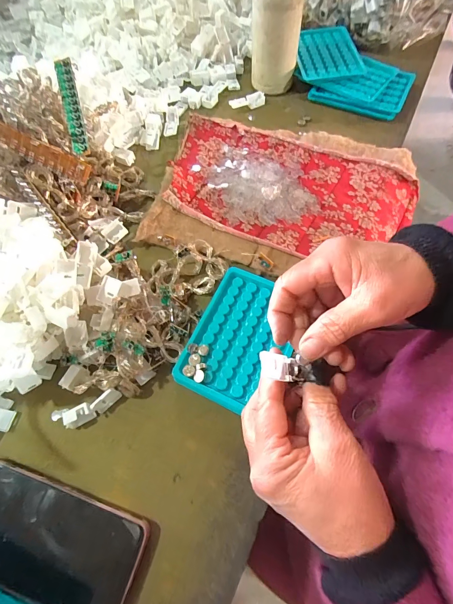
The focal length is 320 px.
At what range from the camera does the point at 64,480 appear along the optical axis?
293 millimetres

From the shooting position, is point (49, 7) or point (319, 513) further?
point (49, 7)

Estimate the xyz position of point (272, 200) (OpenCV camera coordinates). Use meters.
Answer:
(0.058, -0.129, 0.404)

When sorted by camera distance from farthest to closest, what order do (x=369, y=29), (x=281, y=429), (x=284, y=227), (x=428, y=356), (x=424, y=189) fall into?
(x=424, y=189)
(x=369, y=29)
(x=284, y=227)
(x=428, y=356)
(x=281, y=429)

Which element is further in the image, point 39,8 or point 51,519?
point 39,8

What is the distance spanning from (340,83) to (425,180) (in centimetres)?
99.8

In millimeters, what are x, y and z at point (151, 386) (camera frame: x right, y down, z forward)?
(-76, 86, 325)

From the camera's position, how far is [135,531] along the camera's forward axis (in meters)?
0.26

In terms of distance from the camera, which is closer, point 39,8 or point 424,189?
point 39,8

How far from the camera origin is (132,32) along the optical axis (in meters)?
0.53

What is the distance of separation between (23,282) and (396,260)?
1.048 ft

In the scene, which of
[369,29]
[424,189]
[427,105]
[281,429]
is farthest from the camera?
[427,105]

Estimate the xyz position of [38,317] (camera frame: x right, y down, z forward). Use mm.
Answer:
(-176, 15, 299)

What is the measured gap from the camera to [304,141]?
43.9 cm

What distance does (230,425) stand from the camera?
0.31 metres

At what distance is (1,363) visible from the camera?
11.16 inches

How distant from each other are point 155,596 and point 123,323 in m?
0.23

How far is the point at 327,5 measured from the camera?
1.680 ft

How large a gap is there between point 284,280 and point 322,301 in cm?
4.7

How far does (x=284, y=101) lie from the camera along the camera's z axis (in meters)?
0.50

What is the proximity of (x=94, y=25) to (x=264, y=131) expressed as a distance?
356mm

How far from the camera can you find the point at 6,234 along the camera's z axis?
31.0cm

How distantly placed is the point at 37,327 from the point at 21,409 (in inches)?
3.76
